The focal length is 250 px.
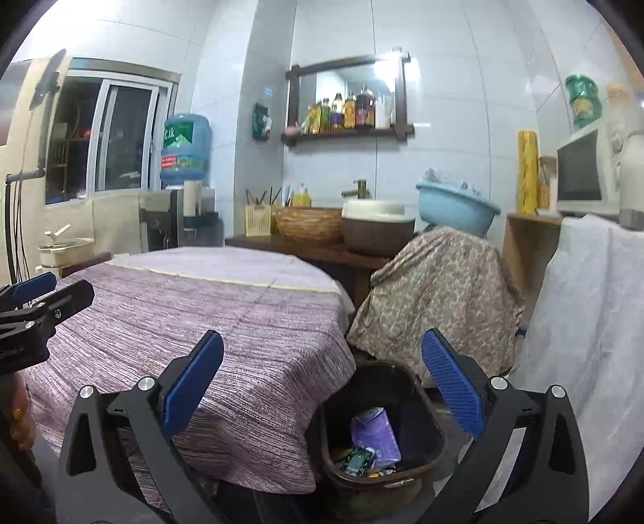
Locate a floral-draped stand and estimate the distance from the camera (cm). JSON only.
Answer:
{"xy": [439, 290], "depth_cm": 73.3}

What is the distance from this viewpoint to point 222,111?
3.614 ft

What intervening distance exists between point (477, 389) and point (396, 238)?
0.768m

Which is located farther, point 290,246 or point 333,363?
point 290,246

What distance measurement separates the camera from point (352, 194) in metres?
1.176

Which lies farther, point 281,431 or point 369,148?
point 369,148

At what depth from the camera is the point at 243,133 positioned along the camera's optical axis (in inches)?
44.29

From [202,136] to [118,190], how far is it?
57.7 centimetres

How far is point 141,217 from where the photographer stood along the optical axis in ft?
3.679

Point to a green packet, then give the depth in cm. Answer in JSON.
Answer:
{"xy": [356, 460], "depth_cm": 39.5}

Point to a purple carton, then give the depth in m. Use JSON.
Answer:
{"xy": [372, 437], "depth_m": 0.477}

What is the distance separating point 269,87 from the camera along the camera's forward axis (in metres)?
1.196

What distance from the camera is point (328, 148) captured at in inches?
51.23

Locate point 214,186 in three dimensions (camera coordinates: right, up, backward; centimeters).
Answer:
(-58.3, 40.3, -121.1)

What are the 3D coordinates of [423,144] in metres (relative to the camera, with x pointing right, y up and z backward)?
(0.504, 0.580, -1.066)

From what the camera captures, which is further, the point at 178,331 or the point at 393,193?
the point at 393,193

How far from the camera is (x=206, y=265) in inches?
25.47

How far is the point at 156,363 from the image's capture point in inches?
9.17

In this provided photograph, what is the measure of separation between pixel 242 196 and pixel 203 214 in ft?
0.749

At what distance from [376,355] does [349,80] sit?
1427 mm
